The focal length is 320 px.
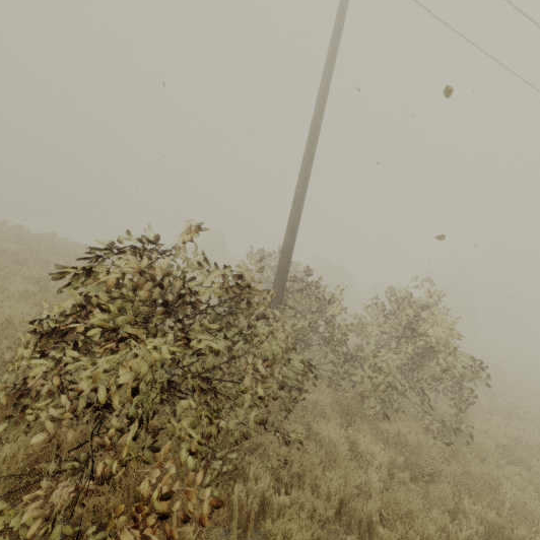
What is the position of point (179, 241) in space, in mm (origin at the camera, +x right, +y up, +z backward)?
(-995, 323, -3513)

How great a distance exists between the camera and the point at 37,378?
3.34 m

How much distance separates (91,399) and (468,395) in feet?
22.4

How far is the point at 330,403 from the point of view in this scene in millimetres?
6780

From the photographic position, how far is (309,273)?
24.4 feet

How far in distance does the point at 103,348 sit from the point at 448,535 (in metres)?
4.55

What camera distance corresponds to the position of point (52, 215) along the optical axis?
29.1 metres

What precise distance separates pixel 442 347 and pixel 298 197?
4.33 m

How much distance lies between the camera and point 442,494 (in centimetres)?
462

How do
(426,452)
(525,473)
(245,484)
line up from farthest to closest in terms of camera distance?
1. (525,473)
2. (426,452)
3. (245,484)

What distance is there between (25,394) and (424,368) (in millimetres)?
6664

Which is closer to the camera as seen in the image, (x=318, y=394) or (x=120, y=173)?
(x=318, y=394)

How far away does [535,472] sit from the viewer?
245 inches

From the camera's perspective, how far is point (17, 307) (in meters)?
6.06

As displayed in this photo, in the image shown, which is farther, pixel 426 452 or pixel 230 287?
pixel 426 452

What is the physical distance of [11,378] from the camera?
3.59 m

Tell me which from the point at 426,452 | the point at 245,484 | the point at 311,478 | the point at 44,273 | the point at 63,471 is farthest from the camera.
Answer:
the point at 44,273

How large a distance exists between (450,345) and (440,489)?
8.65 feet

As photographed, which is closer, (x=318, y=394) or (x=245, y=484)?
(x=245, y=484)
